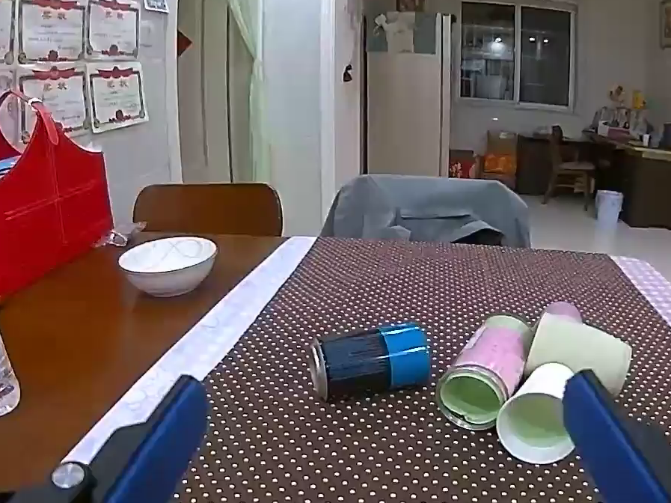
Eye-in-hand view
As the camera sees it, getting the blue cup @ x=371, y=361 to the pink cup @ x=484, y=375 takes a move of 101 millimetres right, 3 millimetres down and 50 millimetres back.
For the red bag @ x=25, y=206 to get to the pale green cup @ x=577, y=349, it must be dragged across the image to the right.
To reach the blue cup @ x=371, y=361, the white cup @ x=537, y=412 would have to move horizontally in the image, toward the left.
toward the red bag @ x=25, y=206, the camera-relative depth direction for the pale green cup @ x=577, y=349: farther
the red bag @ x=25, y=206 is the destination; in depth from the camera, the white cup @ x=537, y=412 goes farther
